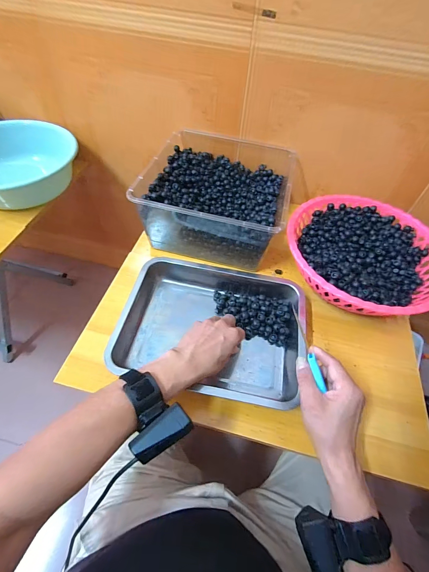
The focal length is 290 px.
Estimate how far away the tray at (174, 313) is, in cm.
51.8
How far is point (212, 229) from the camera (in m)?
0.578
